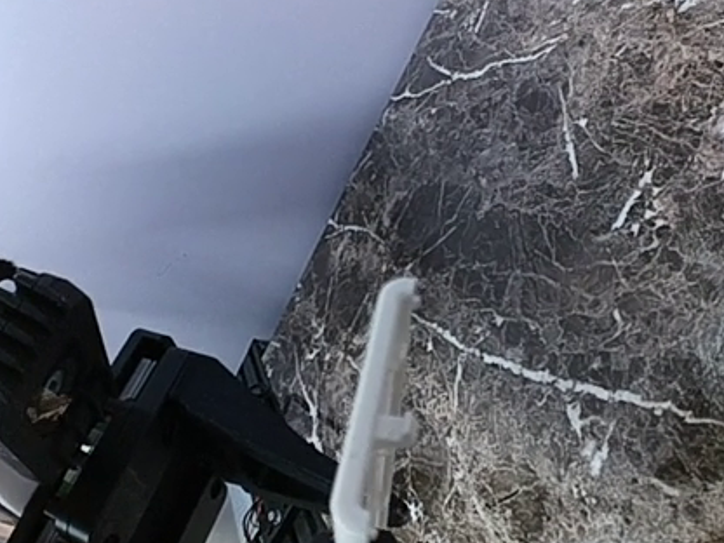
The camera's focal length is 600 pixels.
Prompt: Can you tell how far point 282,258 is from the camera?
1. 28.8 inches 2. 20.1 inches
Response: 1

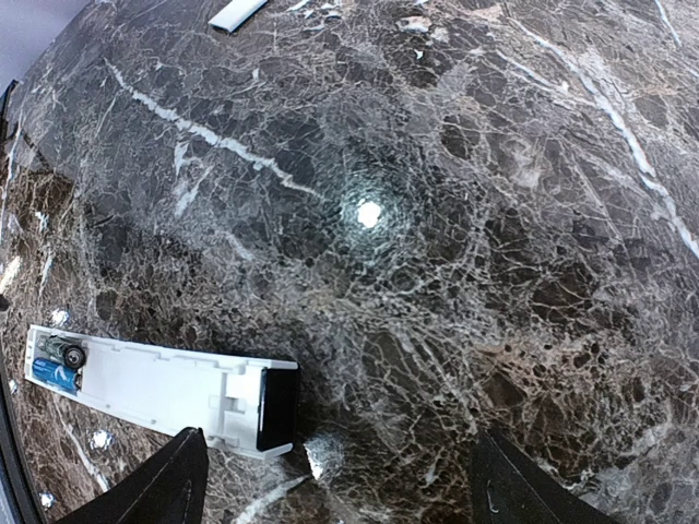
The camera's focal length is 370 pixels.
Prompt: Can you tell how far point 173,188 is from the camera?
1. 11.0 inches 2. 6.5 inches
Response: 2

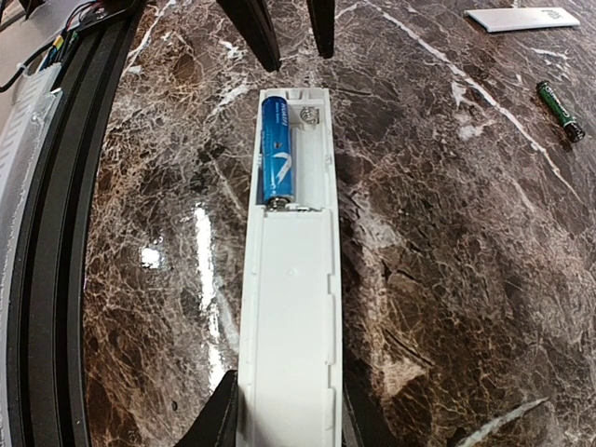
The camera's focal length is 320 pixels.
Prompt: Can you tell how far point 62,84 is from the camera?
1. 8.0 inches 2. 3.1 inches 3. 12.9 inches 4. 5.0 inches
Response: 1

